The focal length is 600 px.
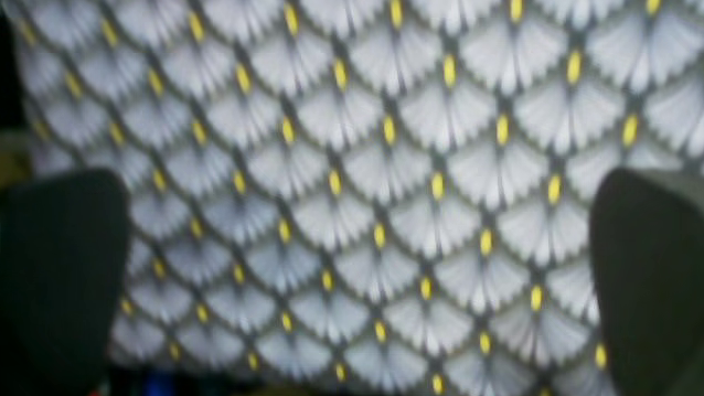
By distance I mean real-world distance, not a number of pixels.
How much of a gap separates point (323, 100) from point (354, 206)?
0.129 ft

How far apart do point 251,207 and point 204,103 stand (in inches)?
1.70

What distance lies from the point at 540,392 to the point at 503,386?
0.042 feet

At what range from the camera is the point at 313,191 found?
0.224 metres

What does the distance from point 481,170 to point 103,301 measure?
142 millimetres

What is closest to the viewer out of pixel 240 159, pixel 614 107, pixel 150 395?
pixel 614 107

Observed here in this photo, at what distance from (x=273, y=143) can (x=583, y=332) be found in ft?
0.425

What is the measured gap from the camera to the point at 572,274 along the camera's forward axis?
199 millimetres

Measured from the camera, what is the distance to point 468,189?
0.673ft

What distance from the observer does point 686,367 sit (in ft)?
0.219

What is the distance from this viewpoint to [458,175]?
0.205 m

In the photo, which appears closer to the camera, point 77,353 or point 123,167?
point 77,353

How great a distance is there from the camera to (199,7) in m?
0.224

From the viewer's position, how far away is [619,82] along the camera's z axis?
0.604 feet

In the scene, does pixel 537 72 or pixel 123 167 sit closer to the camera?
pixel 537 72

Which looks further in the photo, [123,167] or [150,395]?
[150,395]

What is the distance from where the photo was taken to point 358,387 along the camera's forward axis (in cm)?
23.4

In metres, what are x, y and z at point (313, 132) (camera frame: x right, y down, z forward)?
(-0.014, -0.023, 0.219)

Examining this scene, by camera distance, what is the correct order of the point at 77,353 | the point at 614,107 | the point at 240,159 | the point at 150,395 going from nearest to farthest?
the point at 77,353 < the point at 614,107 < the point at 240,159 < the point at 150,395

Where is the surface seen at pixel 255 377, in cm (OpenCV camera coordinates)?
(-4.1, 7.7, 24.9)

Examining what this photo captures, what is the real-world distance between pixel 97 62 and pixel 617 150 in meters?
0.195

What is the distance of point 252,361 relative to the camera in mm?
248

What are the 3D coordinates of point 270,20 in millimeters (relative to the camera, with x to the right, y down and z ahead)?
(-28, -62, 216)
